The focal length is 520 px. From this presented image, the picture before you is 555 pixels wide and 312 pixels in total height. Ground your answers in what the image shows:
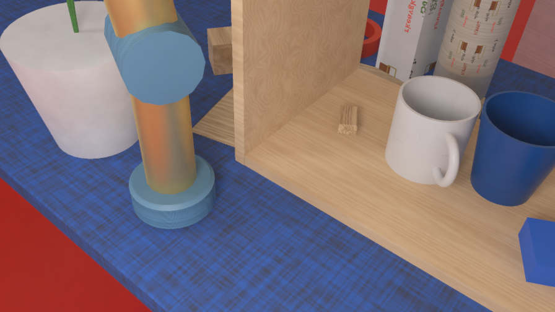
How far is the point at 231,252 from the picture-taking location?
1.649ft

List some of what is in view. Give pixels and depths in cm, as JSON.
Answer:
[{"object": "mug", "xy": [428, 137], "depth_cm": 52.0}, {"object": "cup", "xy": [509, 158], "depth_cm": 49.3}, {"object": "block", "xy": [348, 120], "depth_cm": 61.7}]

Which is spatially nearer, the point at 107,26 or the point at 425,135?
the point at 107,26

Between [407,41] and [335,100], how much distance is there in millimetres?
132

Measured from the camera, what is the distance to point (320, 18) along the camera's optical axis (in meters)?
0.584

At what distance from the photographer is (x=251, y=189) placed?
22.31 inches

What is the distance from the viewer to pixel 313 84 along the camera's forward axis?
641mm

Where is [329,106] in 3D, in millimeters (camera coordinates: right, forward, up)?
(66, 661, 63)

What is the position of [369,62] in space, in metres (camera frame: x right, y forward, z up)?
(0.137, 0.770, 0.139)

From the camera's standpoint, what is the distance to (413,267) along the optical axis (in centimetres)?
49.7

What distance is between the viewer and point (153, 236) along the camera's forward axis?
51.4cm

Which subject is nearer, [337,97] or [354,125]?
[354,125]

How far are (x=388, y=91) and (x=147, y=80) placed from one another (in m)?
0.381

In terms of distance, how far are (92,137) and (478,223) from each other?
418 mm

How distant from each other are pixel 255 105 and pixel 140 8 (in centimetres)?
20.2

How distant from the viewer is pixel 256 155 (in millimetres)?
587

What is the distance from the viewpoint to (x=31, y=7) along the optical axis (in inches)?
33.98

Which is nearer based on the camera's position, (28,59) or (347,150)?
(28,59)
